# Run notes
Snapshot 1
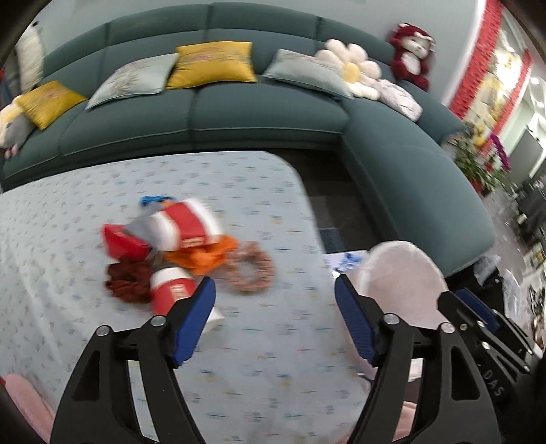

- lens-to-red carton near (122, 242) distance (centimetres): 25
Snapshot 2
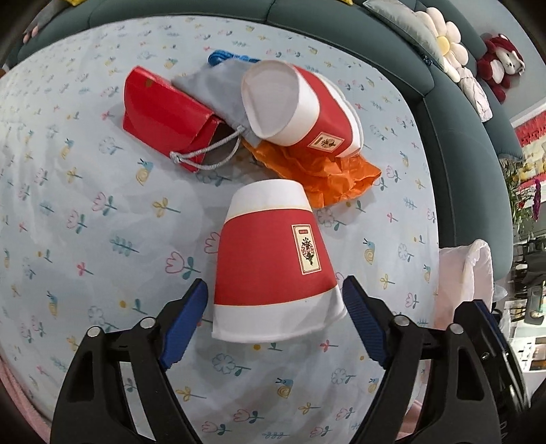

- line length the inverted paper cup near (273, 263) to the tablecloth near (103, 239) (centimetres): 12
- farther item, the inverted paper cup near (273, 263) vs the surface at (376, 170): surface at (376, 170)
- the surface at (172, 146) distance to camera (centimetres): 13
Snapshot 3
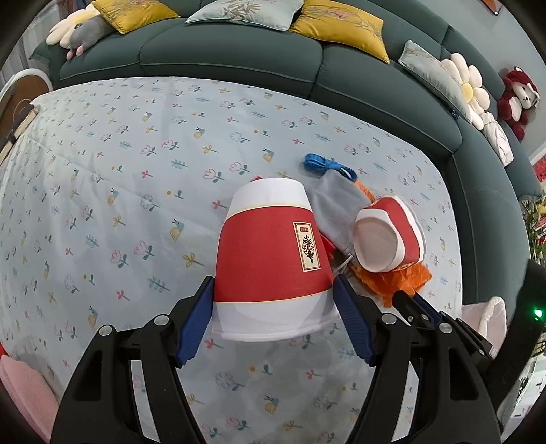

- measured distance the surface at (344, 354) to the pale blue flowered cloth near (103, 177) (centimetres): 34
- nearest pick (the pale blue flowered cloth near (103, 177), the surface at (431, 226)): pale blue flowered cloth near (103, 177)
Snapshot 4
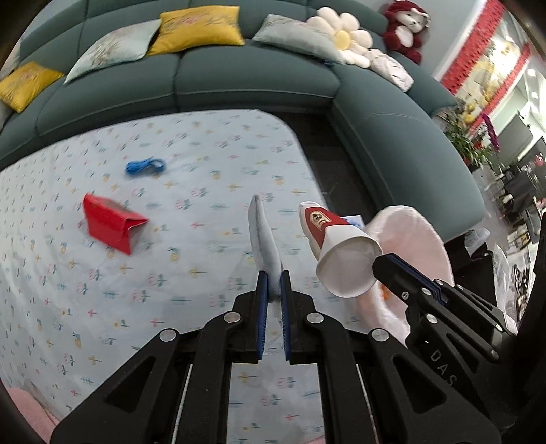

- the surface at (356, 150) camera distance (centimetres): 76
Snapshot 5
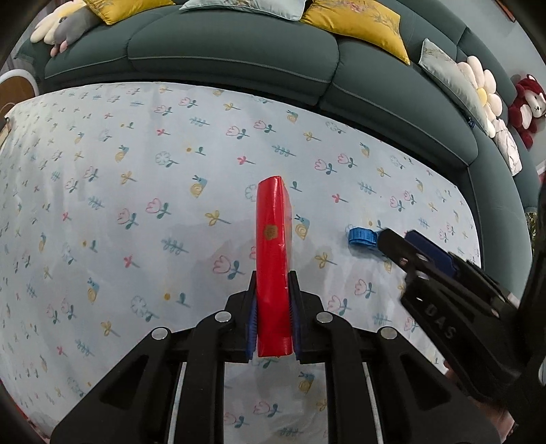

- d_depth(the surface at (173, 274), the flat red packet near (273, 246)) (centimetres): 5
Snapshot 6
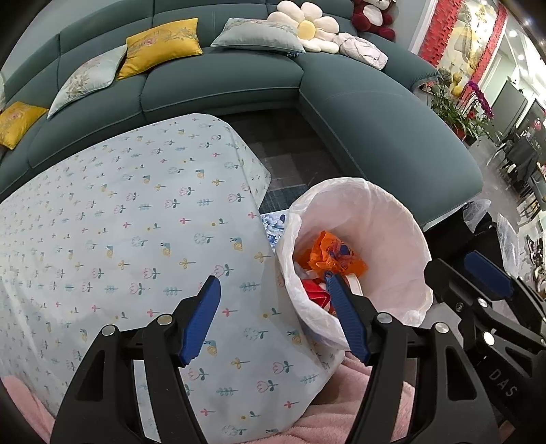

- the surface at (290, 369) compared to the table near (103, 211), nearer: surface at (290, 369)
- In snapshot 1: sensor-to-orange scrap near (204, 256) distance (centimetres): 26
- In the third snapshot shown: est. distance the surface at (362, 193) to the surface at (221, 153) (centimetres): 17
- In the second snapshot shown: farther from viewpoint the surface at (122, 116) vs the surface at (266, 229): surface at (122, 116)
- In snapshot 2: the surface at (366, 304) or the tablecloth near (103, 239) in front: surface at (366, 304)
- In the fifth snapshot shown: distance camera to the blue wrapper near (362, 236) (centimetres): 17
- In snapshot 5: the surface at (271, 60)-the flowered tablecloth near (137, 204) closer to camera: flowered tablecloth near (137, 204)
